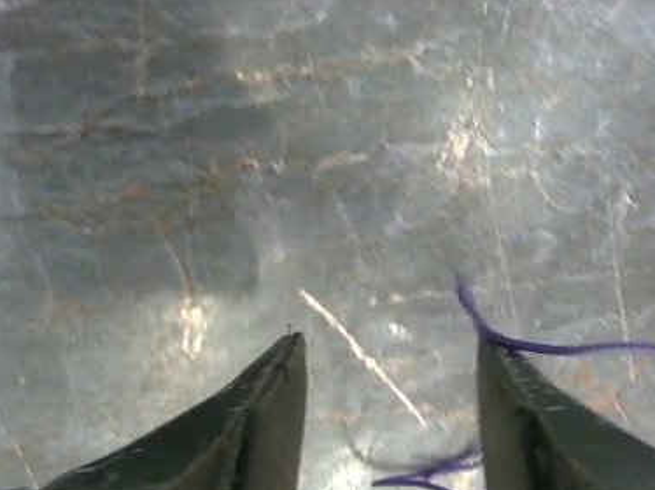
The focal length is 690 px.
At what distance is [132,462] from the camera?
0.084 meters

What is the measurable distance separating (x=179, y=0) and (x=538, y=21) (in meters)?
0.083

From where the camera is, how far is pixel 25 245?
13.9cm

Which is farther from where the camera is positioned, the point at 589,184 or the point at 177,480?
the point at 589,184

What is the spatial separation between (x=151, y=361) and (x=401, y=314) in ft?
0.212

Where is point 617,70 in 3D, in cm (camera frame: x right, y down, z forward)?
(7.6, -4.6, 17.5)

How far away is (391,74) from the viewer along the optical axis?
151mm

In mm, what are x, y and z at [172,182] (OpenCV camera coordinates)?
(-31, -13, 144)

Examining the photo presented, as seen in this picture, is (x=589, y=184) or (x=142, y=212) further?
(x=589, y=184)

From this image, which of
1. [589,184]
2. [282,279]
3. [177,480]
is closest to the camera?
[177,480]

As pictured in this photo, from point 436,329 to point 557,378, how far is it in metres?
0.059

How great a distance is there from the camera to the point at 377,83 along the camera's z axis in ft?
0.496

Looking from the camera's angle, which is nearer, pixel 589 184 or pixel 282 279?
pixel 282 279

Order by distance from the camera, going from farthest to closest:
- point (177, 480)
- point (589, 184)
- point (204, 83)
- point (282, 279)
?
point (589, 184), point (282, 279), point (204, 83), point (177, 480)

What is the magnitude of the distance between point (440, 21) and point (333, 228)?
52 mm

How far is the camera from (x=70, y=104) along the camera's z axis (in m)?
0.131

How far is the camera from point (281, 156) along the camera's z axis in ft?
0.493

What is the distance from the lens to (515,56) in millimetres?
161

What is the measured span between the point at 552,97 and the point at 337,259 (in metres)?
0.069

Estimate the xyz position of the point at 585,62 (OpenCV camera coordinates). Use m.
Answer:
(0.066, -0.047, 0.170)

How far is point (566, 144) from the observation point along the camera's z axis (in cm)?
17.9

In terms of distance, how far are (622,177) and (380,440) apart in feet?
0.343

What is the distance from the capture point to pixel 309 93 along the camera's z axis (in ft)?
0.481
